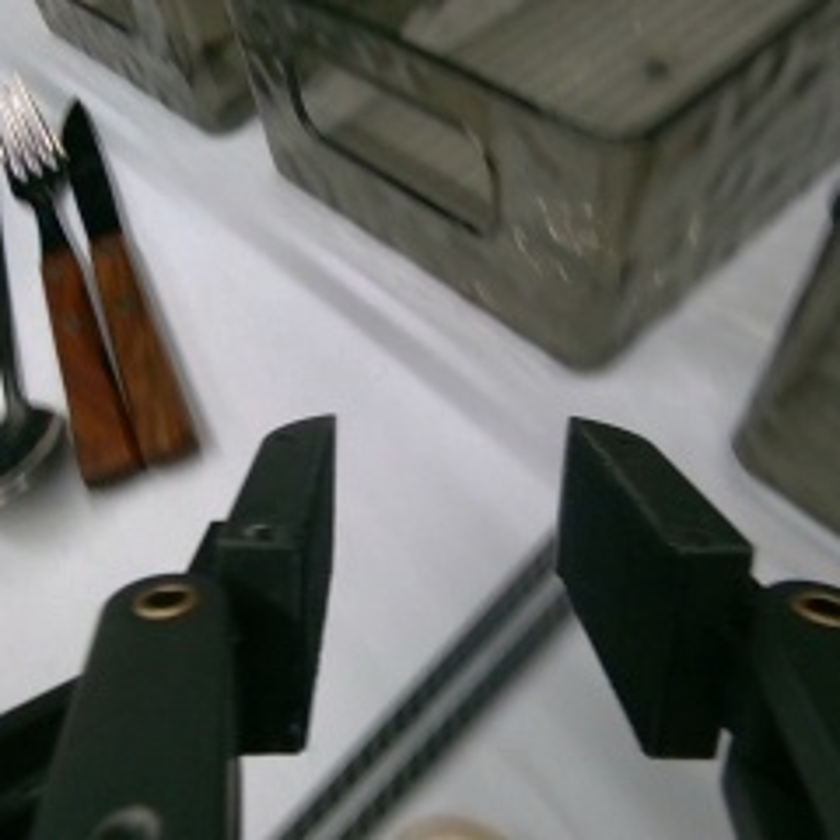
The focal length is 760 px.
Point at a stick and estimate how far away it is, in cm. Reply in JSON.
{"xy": [456, 684], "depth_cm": 16.7}
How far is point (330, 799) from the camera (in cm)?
15.7
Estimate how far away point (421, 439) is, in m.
0.205
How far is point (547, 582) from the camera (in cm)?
17.8
